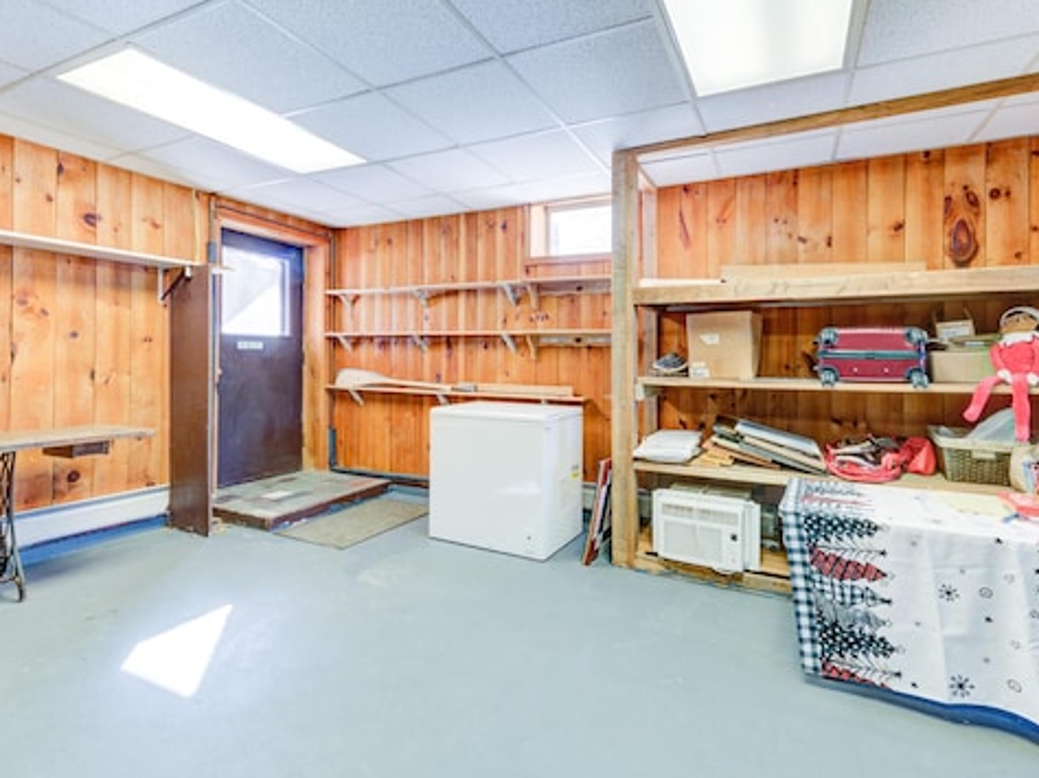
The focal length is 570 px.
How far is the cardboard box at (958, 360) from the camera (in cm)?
260.0
